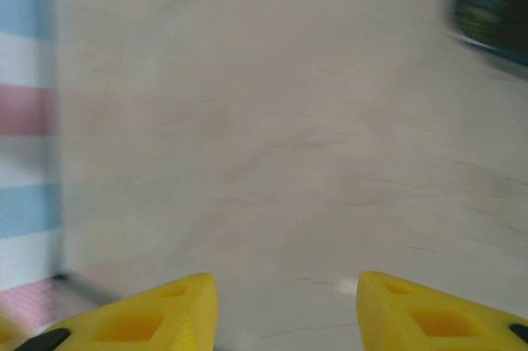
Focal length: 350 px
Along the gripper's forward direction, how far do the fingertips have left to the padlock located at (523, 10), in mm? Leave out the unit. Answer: 124
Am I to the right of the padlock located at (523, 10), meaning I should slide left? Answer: No
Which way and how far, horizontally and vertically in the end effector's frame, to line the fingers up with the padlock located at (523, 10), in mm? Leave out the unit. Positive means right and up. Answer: 122, 63
